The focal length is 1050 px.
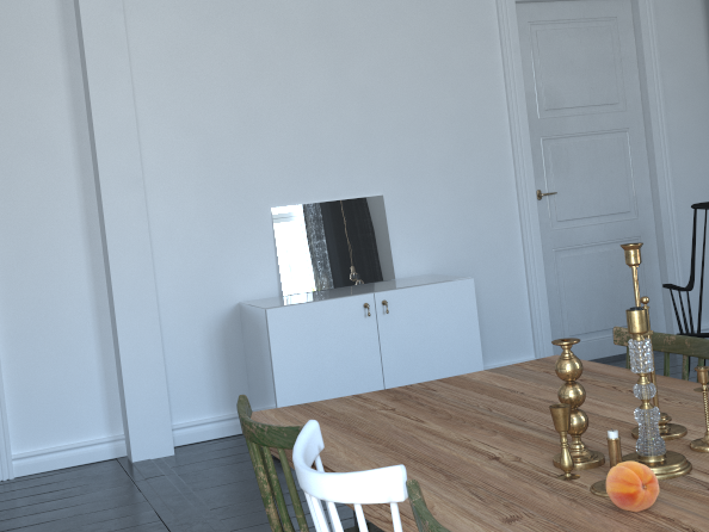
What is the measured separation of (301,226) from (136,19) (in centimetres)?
147

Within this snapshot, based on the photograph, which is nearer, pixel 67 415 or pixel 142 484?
pixel 142 484

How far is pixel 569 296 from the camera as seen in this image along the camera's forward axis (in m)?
6.78

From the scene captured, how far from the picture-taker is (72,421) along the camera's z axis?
5.63m

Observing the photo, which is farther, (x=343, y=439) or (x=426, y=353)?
(x=426, y=353)

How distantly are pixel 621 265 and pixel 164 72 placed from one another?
3215 mm

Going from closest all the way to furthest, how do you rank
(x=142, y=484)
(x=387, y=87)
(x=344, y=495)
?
(x=344, y=495) → (x=142, y=484) → (x=387, y=87)

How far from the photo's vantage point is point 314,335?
5511 millimetres

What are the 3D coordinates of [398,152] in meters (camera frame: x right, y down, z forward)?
(0.26, -0.68, 6.26)

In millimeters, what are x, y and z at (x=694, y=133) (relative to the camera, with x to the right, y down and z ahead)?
(2281, -896, 7035)

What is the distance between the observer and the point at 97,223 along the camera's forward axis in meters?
5.64

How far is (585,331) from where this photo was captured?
6.83 m

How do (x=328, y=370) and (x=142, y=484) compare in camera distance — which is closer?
(x=142, y=484)

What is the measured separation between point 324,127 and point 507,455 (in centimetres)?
408

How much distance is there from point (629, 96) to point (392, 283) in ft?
10.8

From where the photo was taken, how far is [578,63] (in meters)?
6.76

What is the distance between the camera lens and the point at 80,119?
559 centimetres

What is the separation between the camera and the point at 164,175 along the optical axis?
5.76 metres

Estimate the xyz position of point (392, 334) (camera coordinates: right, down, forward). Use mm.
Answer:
(201, 365, 5669)

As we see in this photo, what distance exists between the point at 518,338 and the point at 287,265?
62.7 inches

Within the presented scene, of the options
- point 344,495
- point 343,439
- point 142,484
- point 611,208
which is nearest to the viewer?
point 344,495

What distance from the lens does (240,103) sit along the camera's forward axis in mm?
5902

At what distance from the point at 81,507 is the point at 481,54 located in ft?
11.6
